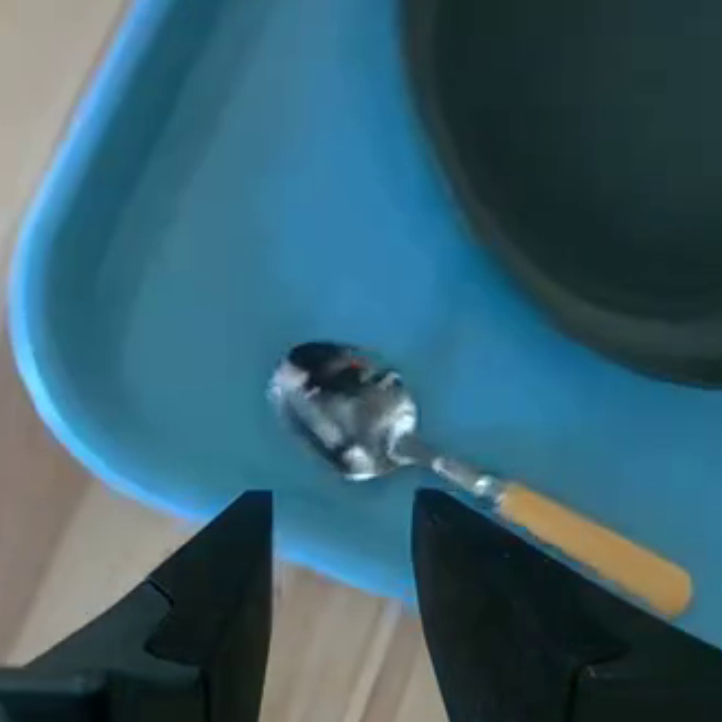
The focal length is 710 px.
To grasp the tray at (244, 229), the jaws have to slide left.
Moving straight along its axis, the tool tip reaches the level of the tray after sixteen centimetres.
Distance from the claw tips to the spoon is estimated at thirteen centimetres.
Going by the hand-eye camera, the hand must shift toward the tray up.
